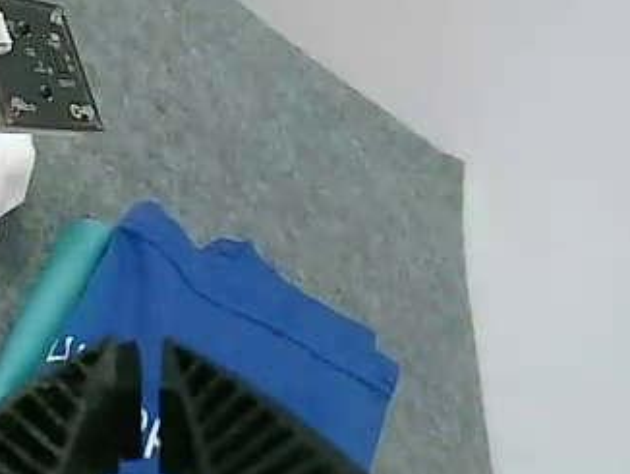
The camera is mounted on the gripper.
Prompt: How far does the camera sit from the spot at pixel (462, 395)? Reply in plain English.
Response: Around 24.5 in.

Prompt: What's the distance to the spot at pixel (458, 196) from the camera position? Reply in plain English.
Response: The camera is 28.9 in from the spot at pixel (458, 196).

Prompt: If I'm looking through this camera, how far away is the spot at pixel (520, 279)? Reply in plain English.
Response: About 26.9 in from the camera.

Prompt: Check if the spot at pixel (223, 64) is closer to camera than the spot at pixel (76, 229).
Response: no

